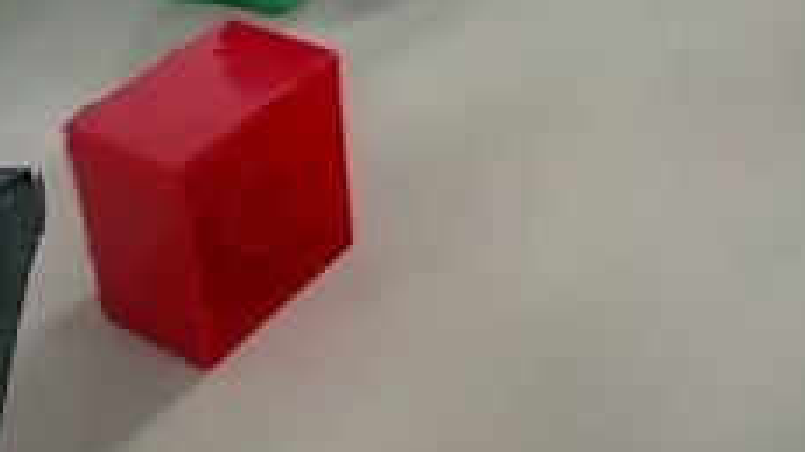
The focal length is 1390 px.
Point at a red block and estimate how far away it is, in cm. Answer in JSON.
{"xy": [211, 166], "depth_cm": 16.8}
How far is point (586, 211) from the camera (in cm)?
20.0
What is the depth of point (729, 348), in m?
0.17
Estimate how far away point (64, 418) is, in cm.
17.3
